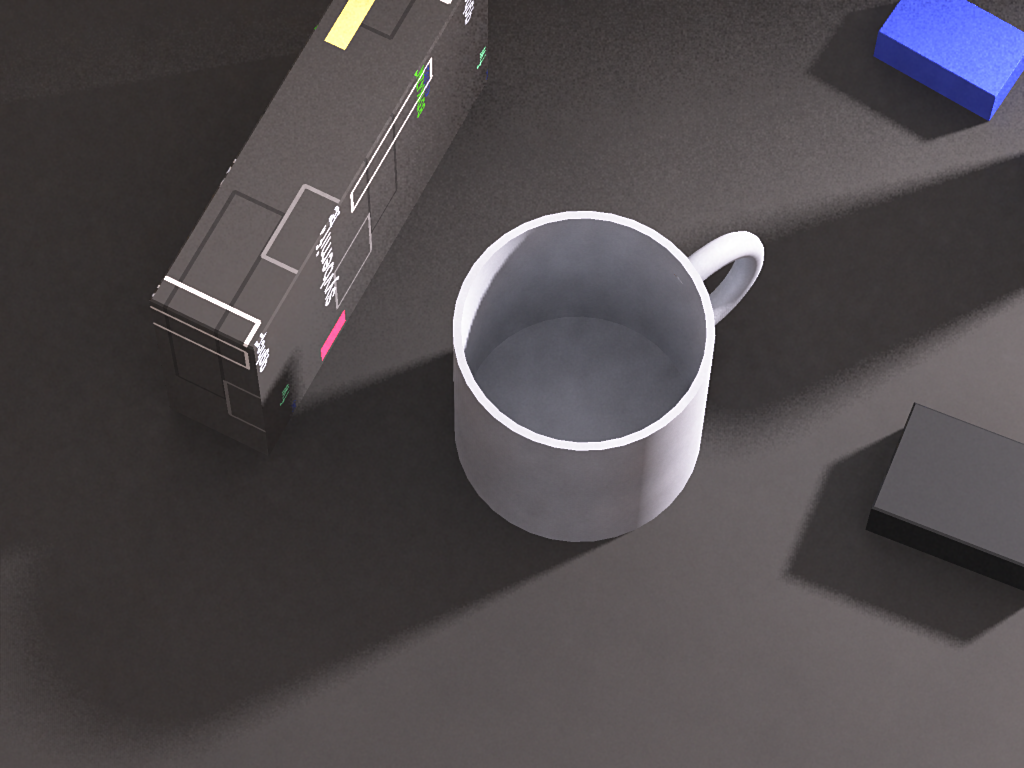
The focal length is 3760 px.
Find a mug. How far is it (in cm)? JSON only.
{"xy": [588, 369], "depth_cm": 140.3}
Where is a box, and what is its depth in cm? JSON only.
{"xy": [313, 208], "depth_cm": 132.4}
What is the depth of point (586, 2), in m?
1.469
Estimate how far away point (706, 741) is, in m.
1.351
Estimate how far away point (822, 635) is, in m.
1.367
